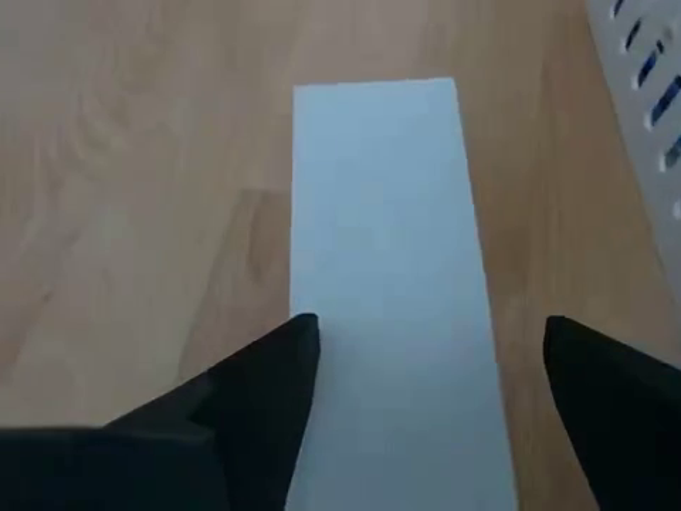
Distance between the spot at (322, 68) and the spot at (359, 30) please
In millimeters, please. Just the number.
Answer: 21
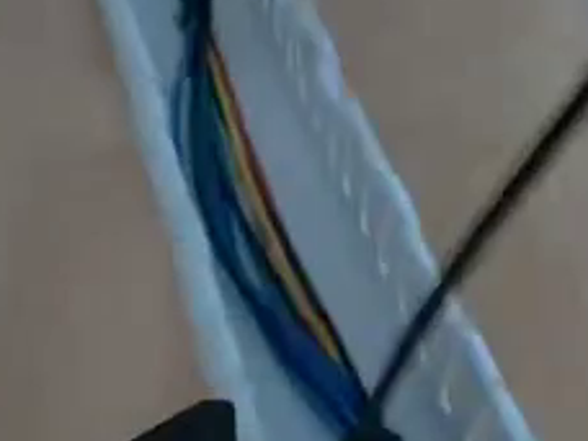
Distance between the spot at (228, 174) and the spot at (81, 186) please
In millimeters, please. Just the number.
Answer: 43
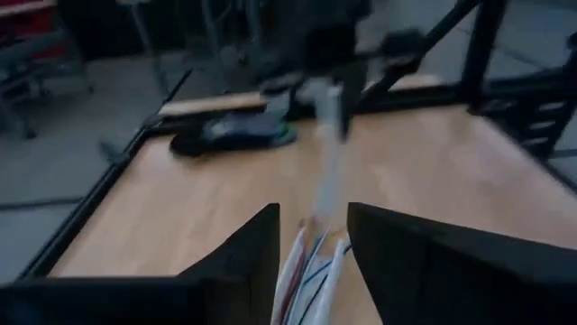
Distance between the spot at (311, 77) and the spot at (379, 293) please
In millimeters, please. Just the number.
Answer: 261
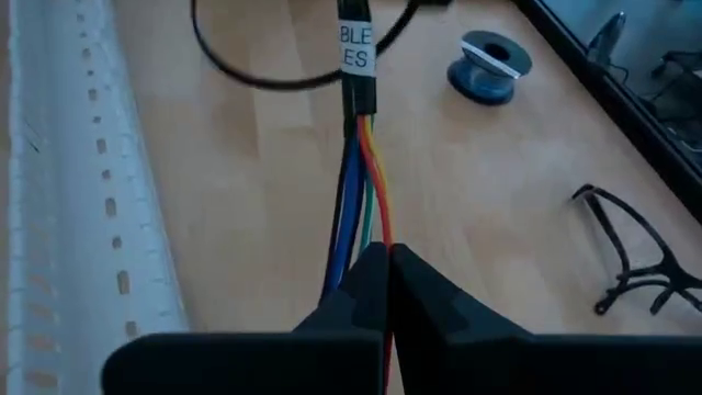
Distance between the spot at (593, 149) and the spot at (108, 100) please
In millimeters, please. Just the number.
Answer: 407
